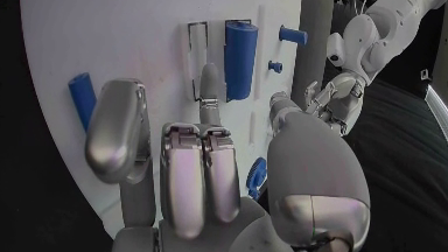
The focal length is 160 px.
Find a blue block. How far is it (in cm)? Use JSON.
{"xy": [239, 58], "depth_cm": 14.2}
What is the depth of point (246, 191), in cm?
30.3
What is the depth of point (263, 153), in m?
0.316
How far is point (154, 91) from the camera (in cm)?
11.6
